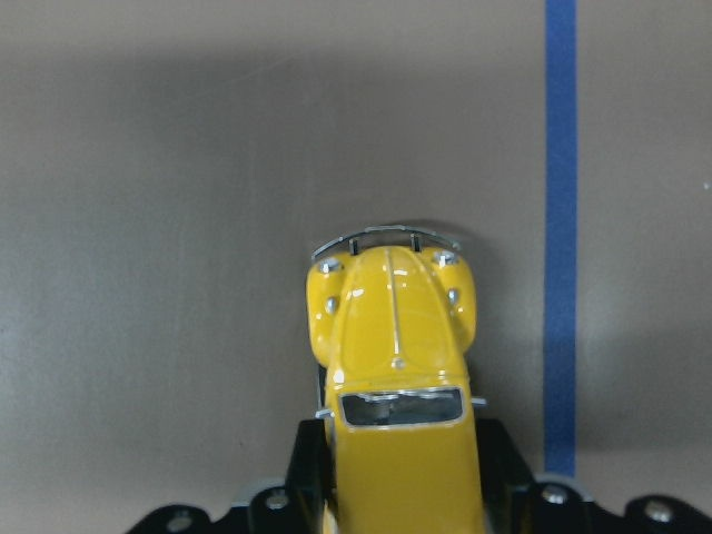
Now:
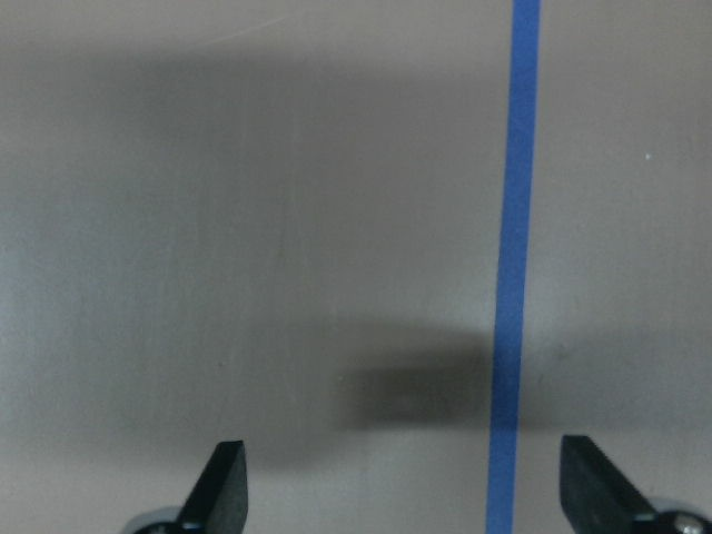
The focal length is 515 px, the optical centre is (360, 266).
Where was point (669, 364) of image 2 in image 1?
out of view
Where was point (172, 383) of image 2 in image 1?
[182, 464]
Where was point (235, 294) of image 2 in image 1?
[246, 361]
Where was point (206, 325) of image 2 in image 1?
[215, 398]
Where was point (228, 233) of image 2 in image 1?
[235, 293]
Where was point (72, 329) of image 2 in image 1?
[68, 410]
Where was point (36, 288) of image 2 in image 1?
[24, 367]
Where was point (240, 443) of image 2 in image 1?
on the gripper
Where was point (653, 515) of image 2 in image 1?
on the gripper
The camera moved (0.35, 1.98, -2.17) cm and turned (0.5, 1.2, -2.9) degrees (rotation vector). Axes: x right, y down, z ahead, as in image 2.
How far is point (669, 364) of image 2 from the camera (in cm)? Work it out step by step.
Same point in image 1: out of view, so can't triangulate
Depth: about 19.5 cm
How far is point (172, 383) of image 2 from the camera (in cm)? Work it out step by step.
Same point in image 1: (182, 464)
Lens distortion: small
With the camera's turn undone = (182, 464) rotated by (-0.5, -1.2, 2.9) degrees = (159, 461)
Parallax in y = 461 - 383 = 78 px
Pixels from centre = 461 - 266 = 195 px
Depth = (focal length * move down - pixels from centre * move ahead) / parallax = (515 * 1.98 - 195 * (-2.17)) / 78 = (1019.7 - (-423.15)) / 78 = 1442.85 / 78 = 18.5 cm
